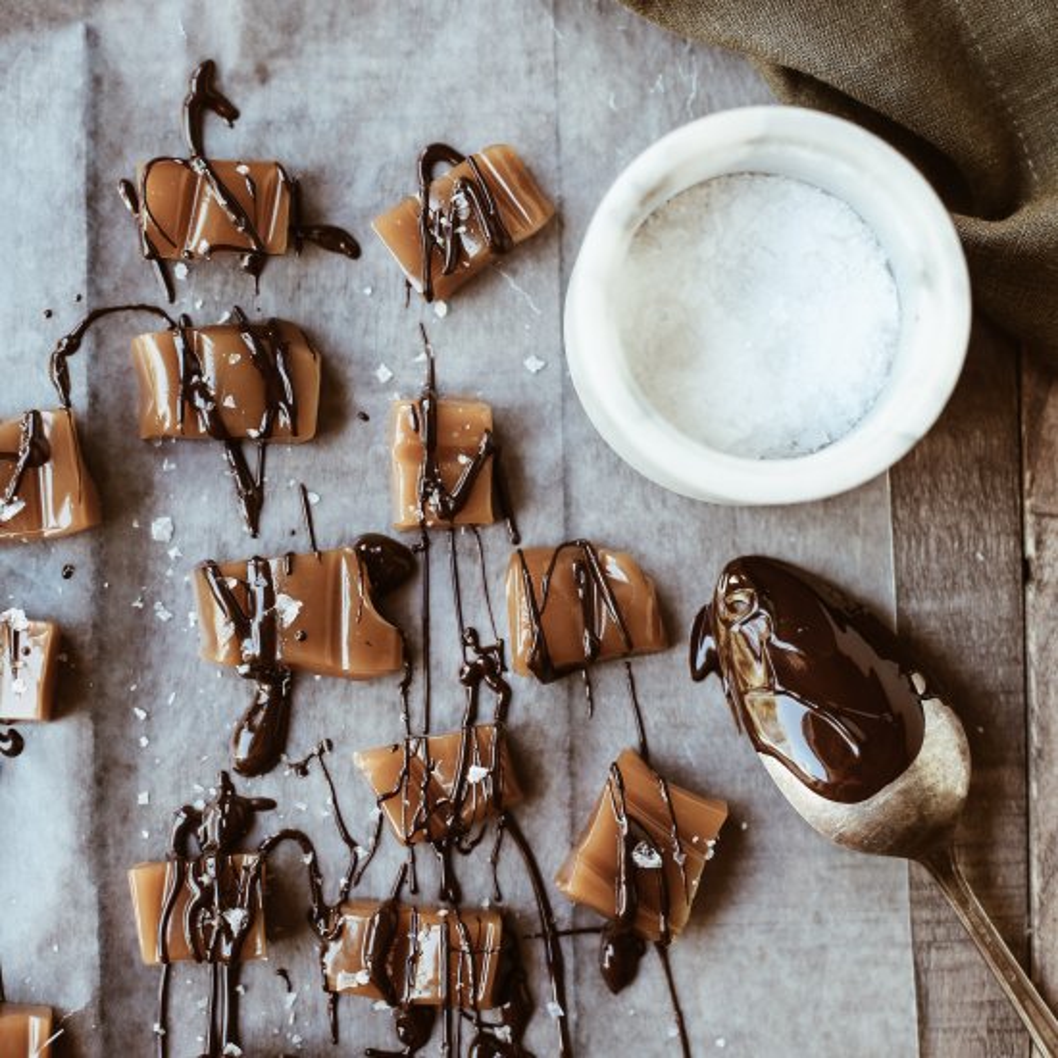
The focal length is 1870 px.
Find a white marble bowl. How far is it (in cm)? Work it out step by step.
Position in the image: (901, 241)
Endpoints: (601, 433), (928, 183)
Apparent size = sqrt((928 - 601)**2 + (433 - 183)**2) = 412 px
Real size ~ 7.0 cm
Distance = focal length * real size / apparent size = 1870 * 7.0 / 412 = 31.8 cm
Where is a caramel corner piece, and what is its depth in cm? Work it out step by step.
Position in the image: (306, 616)
Endpoints: (197, 599), (399, 631)
Apparent size = sqrt((399 - 197)**2 + (631 - 599)**2) = 205 px
Real size ~ 3.8 cm
Distance = focal length * real size / apparent size = 1870 * 3.8 / 205 = 34.7 cm
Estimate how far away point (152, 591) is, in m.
0.357
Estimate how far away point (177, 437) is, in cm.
35.4
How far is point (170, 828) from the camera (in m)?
0.357
